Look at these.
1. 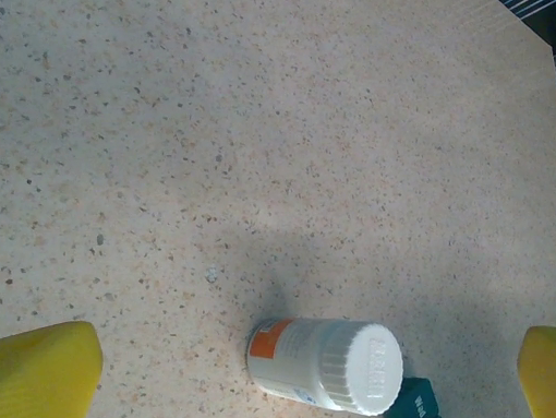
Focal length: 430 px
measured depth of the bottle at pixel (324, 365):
8 in
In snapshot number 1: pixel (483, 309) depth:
16 in
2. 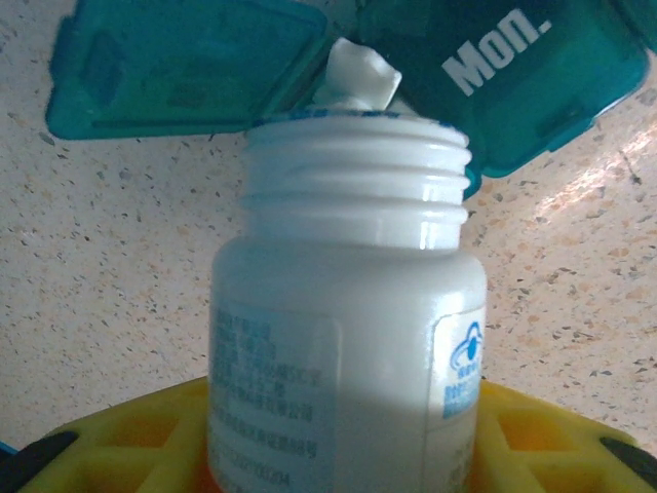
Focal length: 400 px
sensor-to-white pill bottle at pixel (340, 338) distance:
2 in
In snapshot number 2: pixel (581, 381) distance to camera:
5 in
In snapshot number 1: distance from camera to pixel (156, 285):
9 in
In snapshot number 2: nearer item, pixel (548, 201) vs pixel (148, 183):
Pixel (548, 201)
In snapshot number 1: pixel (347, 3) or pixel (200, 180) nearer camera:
Pixel (200, 180)
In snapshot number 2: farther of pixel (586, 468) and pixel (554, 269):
Pixel (554, 269)
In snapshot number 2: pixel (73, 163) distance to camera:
5 in
